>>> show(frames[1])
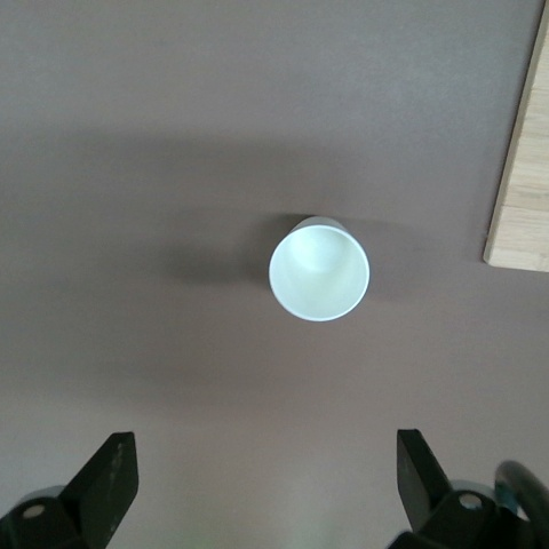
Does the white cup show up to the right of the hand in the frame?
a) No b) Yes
b
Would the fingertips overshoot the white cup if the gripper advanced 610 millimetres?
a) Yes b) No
a
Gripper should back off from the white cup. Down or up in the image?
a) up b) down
b
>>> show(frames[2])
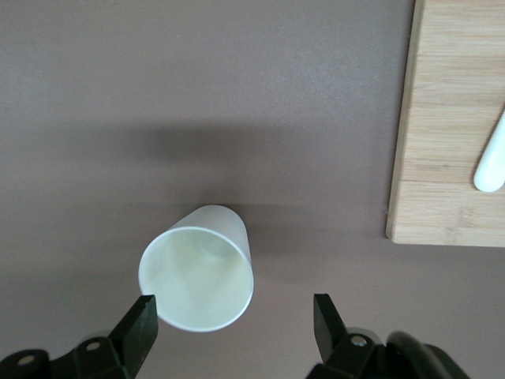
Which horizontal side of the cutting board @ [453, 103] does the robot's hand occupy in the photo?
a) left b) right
a
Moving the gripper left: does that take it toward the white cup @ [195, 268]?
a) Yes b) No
a
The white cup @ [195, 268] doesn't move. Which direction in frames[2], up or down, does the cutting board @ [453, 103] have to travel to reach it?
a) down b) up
a
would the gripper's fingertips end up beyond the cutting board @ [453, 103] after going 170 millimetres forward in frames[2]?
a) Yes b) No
a
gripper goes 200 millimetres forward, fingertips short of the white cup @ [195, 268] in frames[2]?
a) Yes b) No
b
